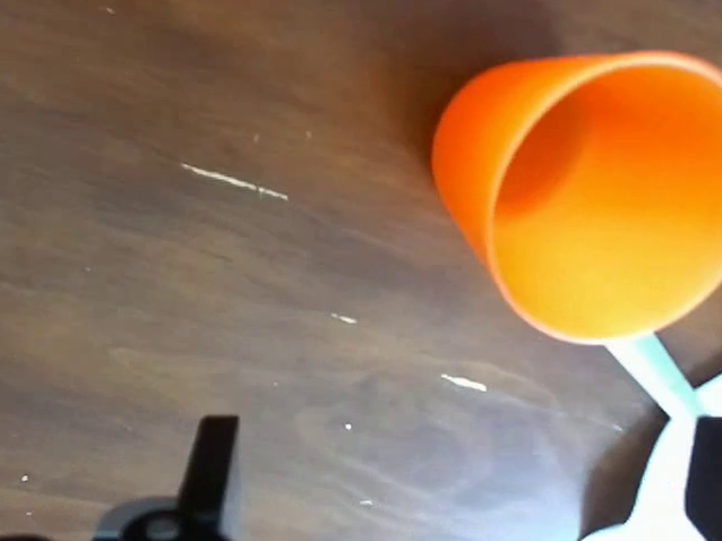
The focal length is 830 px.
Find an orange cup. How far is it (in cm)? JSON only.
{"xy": [627, 198], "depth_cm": 27.4}
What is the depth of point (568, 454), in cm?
35.2
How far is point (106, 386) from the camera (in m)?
0.304
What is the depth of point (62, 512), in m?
0.323
